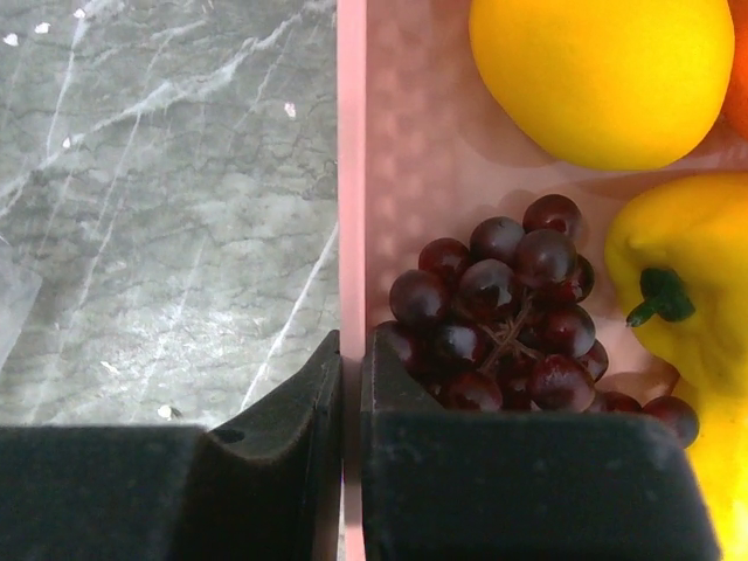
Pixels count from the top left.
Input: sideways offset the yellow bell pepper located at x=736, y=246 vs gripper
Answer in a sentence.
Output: The left-right offset of the yellow bell pepper located at x=736, y=246 with respect to the end effector is 109 millimeters to the right.
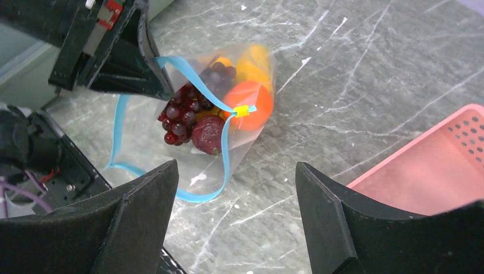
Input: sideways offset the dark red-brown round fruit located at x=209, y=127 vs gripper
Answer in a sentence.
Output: The left-right offset of the dark red-brown round fruit located at x=209, y=127 with respect to the end effector is 47 millimeters to the left.
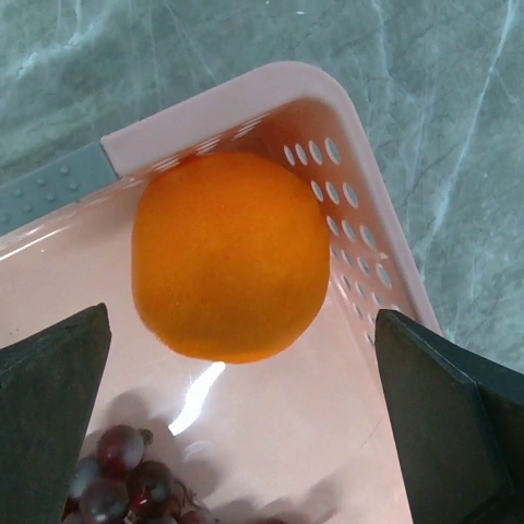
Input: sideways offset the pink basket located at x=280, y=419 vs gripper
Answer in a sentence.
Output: The left-right offset of the pink basket located at x=280, y=419 with respect to the end effector is 15 millimeters to the right.
